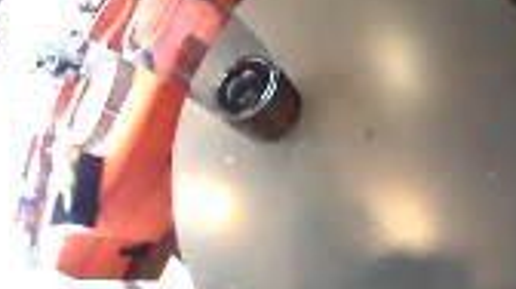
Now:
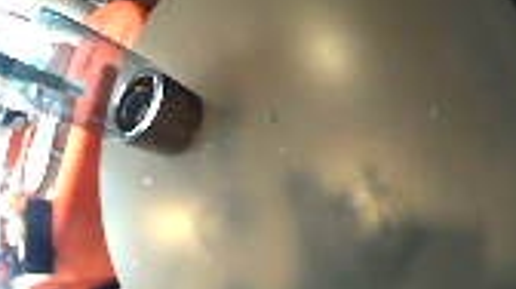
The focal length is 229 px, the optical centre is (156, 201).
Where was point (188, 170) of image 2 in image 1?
[274, 160]
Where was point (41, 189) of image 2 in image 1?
[88, 143]
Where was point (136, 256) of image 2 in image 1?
[207, 230]
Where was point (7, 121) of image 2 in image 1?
[59, 71]
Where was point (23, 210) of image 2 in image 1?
[74, 161]
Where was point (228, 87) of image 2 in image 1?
[330, 93]
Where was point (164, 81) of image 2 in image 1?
[278, 73]
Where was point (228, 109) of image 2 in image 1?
[327, 114]
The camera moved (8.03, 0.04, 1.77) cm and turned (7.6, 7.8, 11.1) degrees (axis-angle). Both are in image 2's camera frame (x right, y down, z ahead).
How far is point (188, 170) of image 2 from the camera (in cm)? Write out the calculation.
Same point in image 1: (274, 160)
Lens distortion: too large to triangulate
Estimated depth ≈ 33.4 cm
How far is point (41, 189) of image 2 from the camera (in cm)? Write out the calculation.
Same point in image 1: (88, 143)
Lens distortion: too large to triangulate
Estimated depth ≈ 198.6 cm
